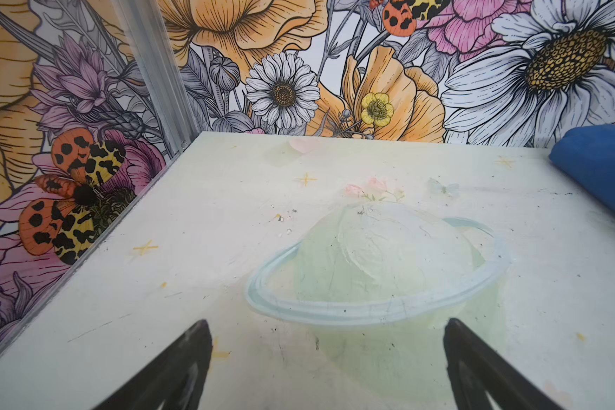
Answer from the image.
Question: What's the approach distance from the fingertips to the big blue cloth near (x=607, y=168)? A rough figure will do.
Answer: 22 cm.

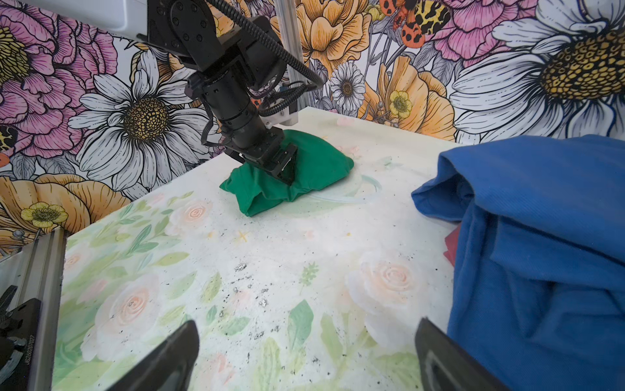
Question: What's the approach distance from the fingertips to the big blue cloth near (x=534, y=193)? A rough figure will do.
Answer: 7 cm.

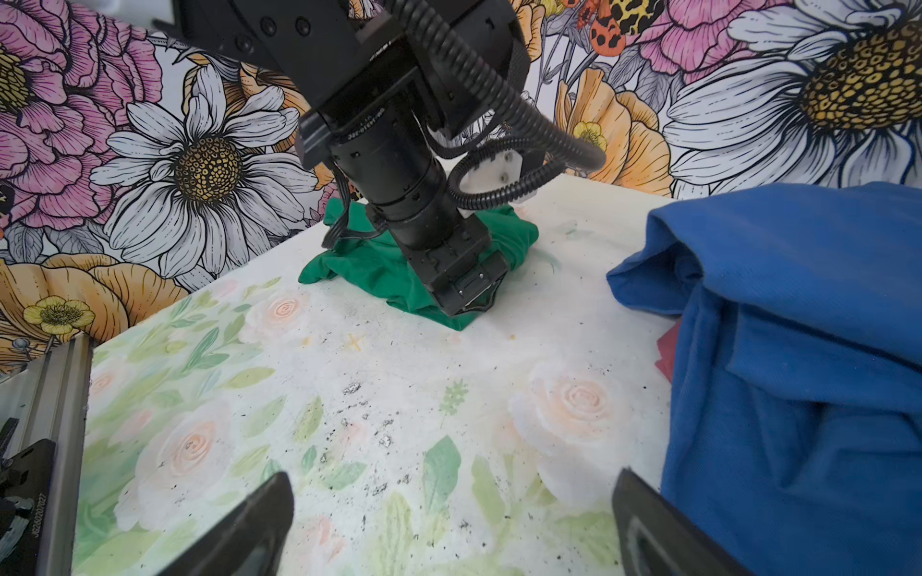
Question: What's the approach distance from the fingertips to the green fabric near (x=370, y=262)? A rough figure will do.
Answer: 33 cm.

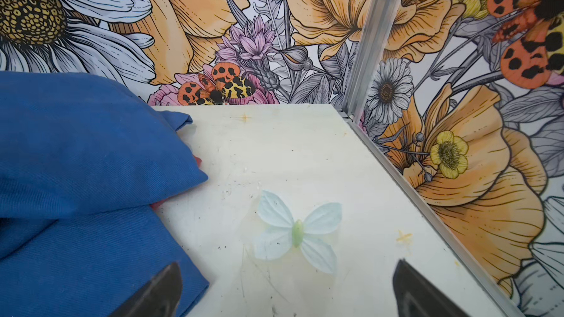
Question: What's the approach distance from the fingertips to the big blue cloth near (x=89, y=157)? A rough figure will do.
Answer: 10 cm.

